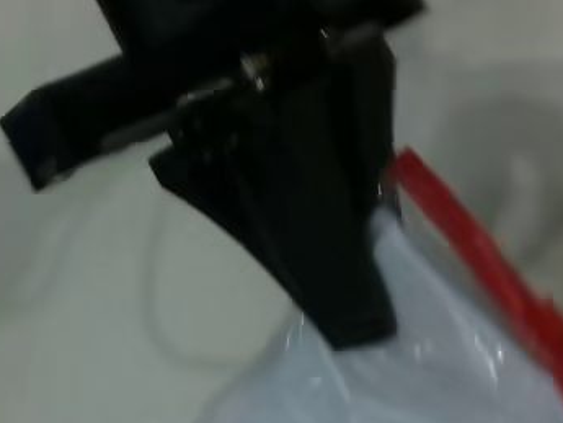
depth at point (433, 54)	0.377 m.
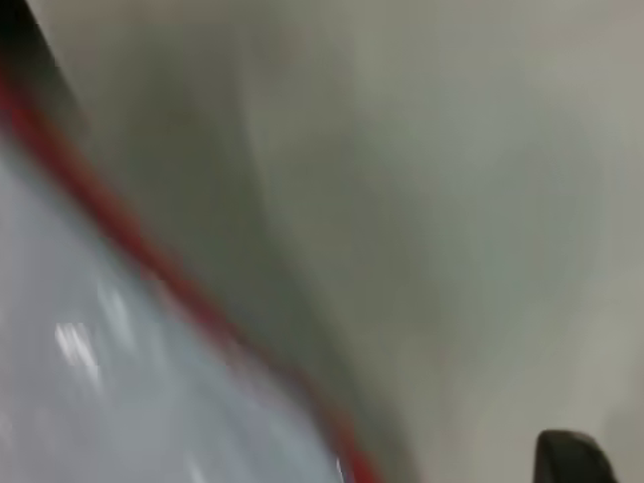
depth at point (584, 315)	0.263 m.
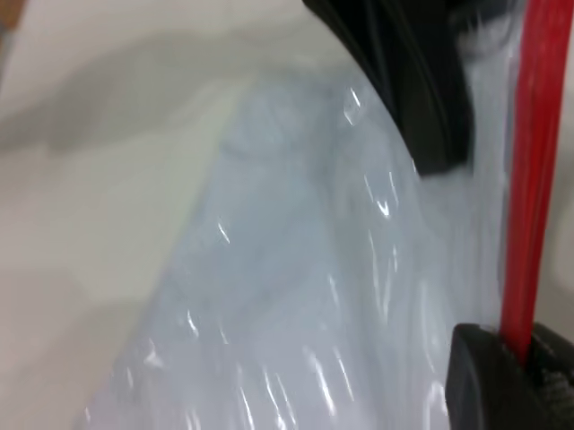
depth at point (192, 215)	0.321 m.
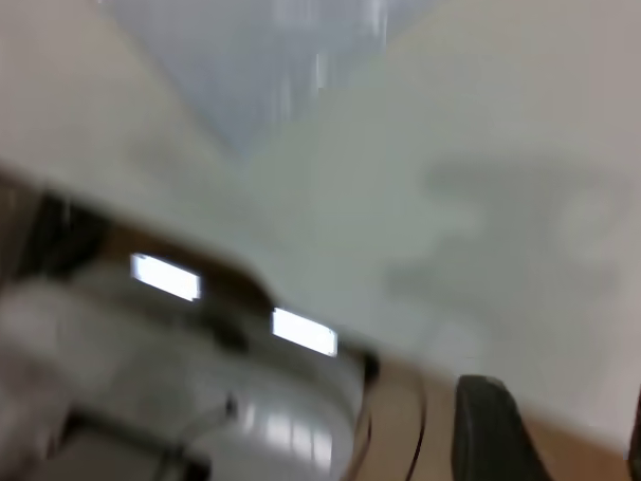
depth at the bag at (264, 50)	0.494 m.
